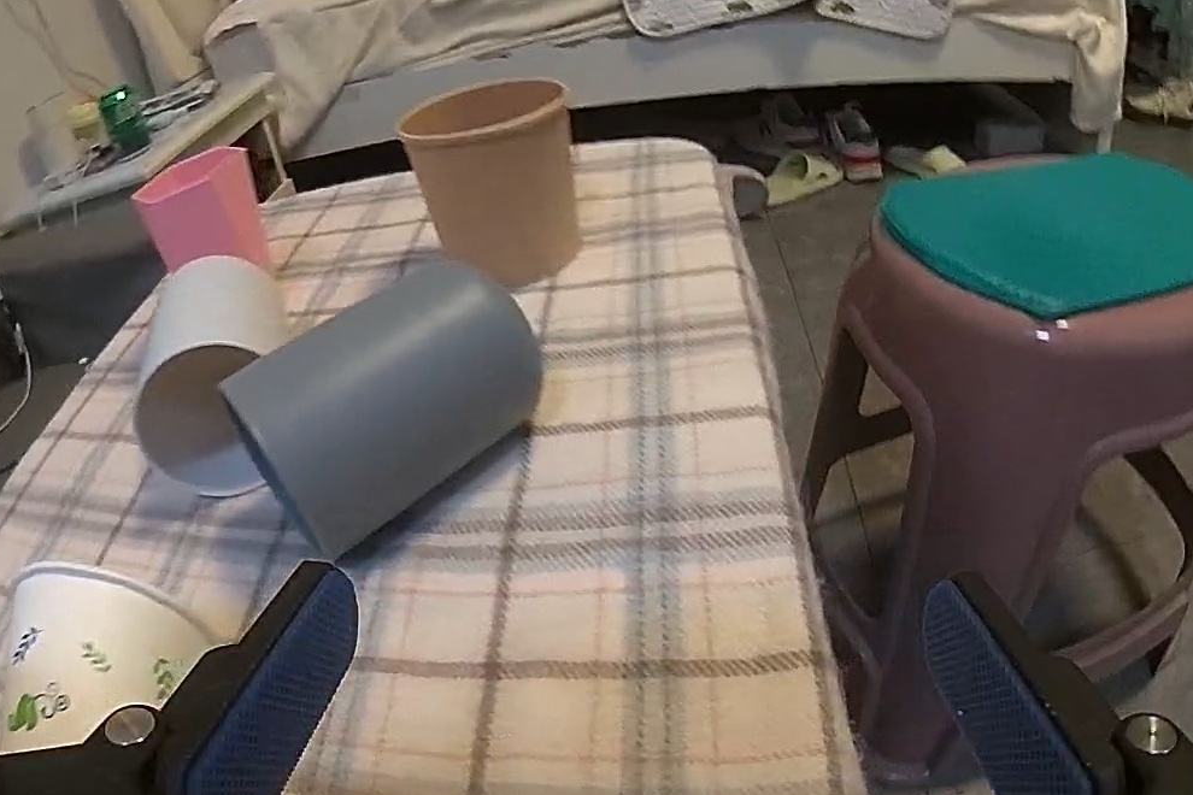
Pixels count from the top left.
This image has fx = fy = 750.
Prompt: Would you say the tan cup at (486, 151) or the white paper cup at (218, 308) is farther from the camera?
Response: the tan cup

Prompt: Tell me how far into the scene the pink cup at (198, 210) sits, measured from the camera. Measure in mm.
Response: 322 millimeters

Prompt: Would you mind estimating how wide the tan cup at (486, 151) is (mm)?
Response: 73 millimeters

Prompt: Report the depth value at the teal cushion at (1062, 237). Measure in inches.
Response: 17.1 inches

